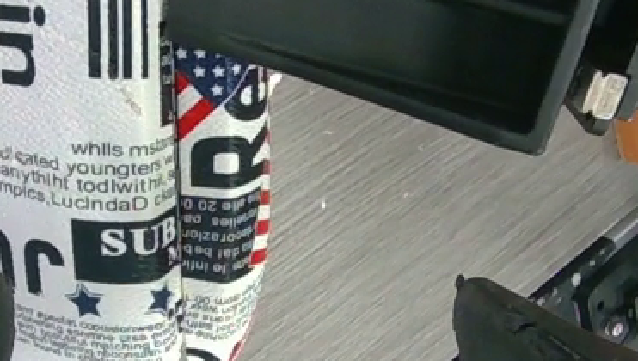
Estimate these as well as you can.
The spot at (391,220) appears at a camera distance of 0.369 m.
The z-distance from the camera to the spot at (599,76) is 0.151 m.
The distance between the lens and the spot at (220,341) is 0.189 m.
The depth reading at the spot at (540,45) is 0.140 m.
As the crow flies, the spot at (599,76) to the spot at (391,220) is 0.223 m.
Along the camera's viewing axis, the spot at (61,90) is 0.153 m out.
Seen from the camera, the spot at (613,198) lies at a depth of 0.472 m.
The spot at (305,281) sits 0.345 m from the camera.
